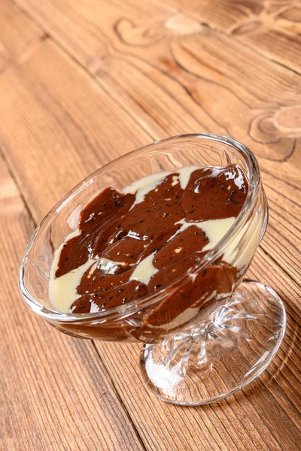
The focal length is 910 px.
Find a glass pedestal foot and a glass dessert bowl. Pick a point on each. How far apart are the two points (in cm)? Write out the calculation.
Glass pedestal foot: pixel (218, 349), depth ≈ 39.6 cm
Glass dessert bowl: pixel (198, 325), depth ≈ 39.3 cm
Difference across the image ≈ 1.4 cm
Depth difference = 39.6 − 39.3 = 0.3 cm
Straight-line distance = √(difference across the image² + depth difference²) = √(1.4² + 0.3²) = 1.4 cm
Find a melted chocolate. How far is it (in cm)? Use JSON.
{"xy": [157, 238], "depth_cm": 37.6}
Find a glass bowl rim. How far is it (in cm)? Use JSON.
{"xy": [183, 277], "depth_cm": 33.8}
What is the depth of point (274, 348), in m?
0.38
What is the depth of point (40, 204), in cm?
52.3
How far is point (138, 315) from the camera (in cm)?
34.2
